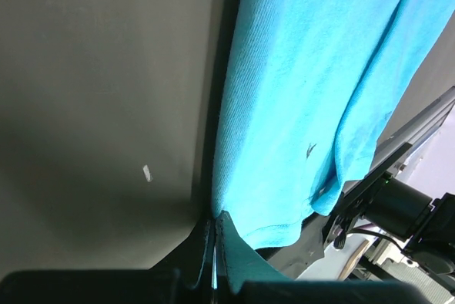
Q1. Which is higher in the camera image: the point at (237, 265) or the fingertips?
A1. The fingertips.

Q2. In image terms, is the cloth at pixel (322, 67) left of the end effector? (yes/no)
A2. No

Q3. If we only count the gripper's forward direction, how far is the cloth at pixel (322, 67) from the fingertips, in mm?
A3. Roughly 49 mm.

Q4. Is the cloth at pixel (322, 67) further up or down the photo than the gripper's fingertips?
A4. Up.

